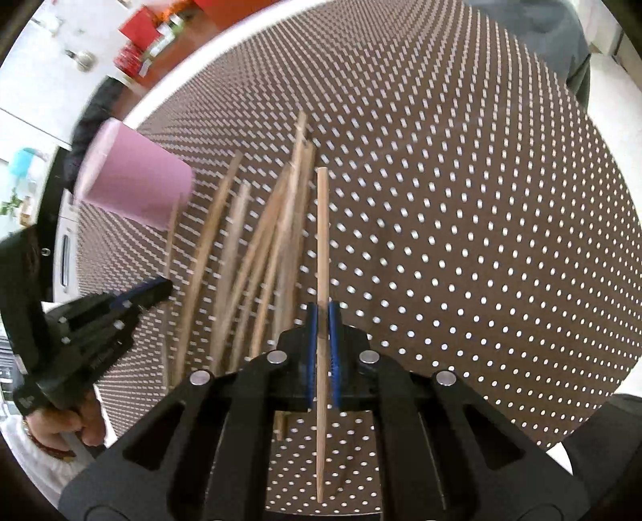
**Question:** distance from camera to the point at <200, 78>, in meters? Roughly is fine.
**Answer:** 0.28 meters.

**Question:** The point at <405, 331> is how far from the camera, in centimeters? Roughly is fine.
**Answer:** 13 centimeters.

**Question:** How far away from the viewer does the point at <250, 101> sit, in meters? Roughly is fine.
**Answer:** 0.22 meters.

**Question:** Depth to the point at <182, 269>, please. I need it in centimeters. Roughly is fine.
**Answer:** 20 centimeters.

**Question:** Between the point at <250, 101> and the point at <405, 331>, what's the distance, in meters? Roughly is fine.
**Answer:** 0.25 meters.

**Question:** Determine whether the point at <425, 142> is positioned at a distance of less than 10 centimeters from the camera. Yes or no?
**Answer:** No.

